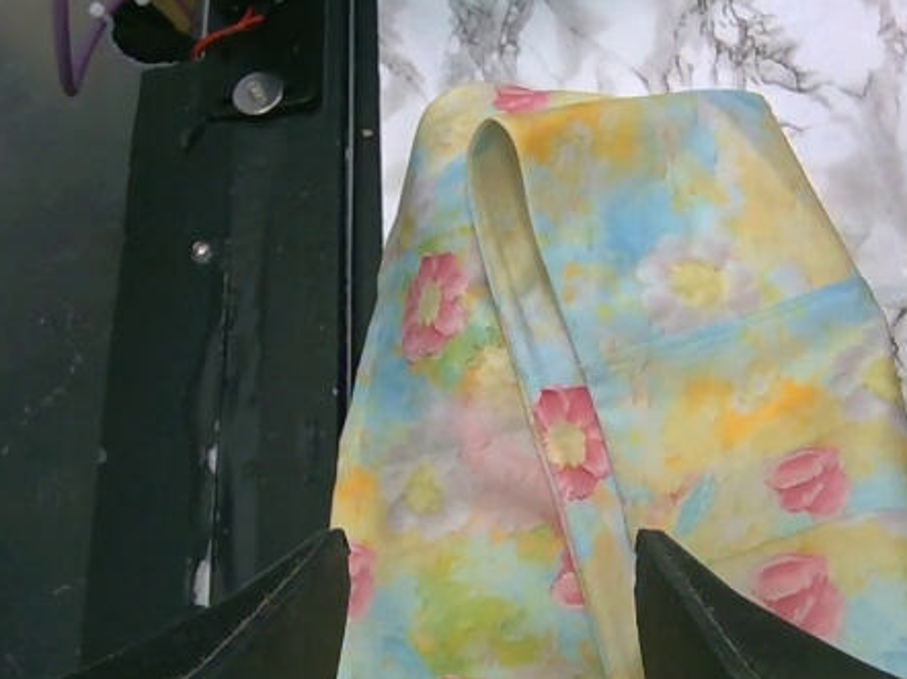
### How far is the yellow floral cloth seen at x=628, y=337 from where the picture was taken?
13.0 in.

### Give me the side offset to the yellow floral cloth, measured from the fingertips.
Right by 2.0 in.

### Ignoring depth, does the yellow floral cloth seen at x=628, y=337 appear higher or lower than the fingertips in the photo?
Higher.

